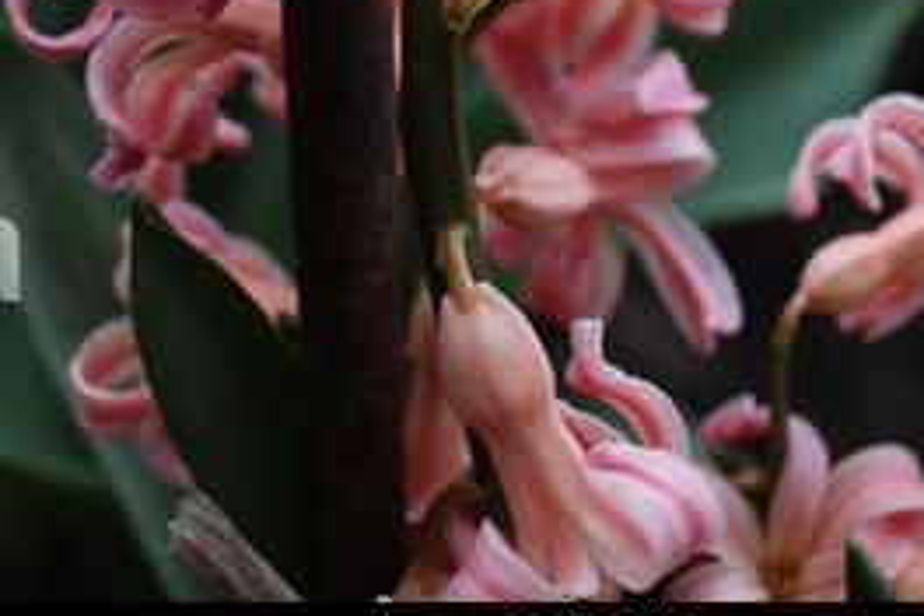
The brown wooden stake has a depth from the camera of 0.359 meters.
